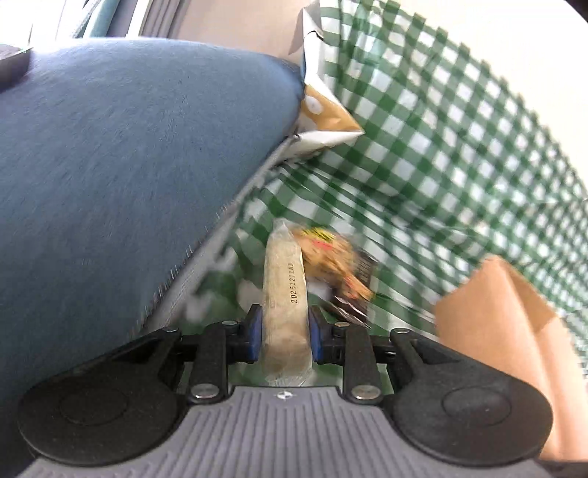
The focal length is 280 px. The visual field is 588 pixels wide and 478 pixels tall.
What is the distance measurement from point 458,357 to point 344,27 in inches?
20.14

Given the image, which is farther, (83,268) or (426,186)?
(426,186)

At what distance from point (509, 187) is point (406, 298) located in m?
0.407

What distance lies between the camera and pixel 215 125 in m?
0.160

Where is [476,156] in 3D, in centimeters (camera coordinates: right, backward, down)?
(39.5, -44.8, -18.8)

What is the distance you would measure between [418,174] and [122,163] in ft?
1.592

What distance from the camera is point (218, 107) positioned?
16.4cm

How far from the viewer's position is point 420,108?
0.404m

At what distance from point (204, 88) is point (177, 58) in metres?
0.031

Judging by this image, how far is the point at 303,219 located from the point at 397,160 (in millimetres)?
228

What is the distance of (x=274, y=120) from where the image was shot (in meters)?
0.280

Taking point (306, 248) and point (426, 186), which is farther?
point (426, 186)

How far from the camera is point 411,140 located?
427mm

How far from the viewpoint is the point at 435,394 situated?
0.055m

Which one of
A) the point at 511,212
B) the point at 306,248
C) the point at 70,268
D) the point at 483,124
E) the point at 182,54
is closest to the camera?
the point at 70,268

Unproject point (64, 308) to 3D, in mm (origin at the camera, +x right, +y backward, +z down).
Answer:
(-73, -66, 20)

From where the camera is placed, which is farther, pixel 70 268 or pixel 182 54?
pixel 182 54

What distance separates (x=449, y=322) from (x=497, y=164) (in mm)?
389

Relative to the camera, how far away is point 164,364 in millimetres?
70

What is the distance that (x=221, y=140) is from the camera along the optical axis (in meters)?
0.169

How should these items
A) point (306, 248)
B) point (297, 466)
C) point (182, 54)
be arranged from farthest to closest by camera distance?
point (306, 248)
point (182, 54)
point (297, 466)

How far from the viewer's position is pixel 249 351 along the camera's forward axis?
0.094 metres

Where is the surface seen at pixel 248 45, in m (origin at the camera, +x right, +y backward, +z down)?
(-0.106, -0.599, -0.552)
